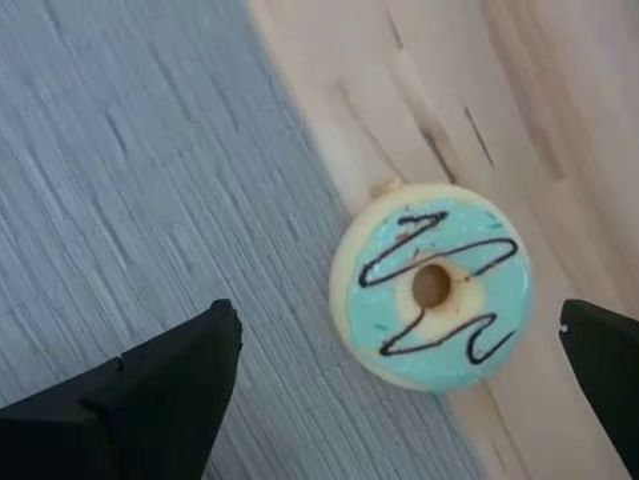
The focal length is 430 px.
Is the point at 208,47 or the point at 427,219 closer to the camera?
the point at 427,219

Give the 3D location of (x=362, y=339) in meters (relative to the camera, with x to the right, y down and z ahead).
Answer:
(0.016, 0.037, 0.158)

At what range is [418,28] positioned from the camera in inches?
7.53

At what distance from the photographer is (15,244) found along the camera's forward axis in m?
0.183

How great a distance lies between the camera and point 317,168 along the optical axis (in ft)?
0.619

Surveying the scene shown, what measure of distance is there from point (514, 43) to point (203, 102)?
0.472ft

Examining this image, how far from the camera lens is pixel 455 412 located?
192 mm

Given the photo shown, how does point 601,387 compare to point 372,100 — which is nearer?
point 601,387

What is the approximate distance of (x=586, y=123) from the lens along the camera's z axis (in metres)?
0.195

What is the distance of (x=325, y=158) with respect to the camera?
18.9 centimetres

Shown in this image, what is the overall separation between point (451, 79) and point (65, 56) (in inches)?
6.39

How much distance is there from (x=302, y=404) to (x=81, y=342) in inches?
3.69

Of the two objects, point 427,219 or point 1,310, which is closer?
point 427,219

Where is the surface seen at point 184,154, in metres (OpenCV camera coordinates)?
(-0.056, -0.036, 0.186)

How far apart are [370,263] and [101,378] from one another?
0.102 m

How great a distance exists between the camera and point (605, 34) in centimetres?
19.5

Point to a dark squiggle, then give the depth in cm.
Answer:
[421, 316], 16.4 cm

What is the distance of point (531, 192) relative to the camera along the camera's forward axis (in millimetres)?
194
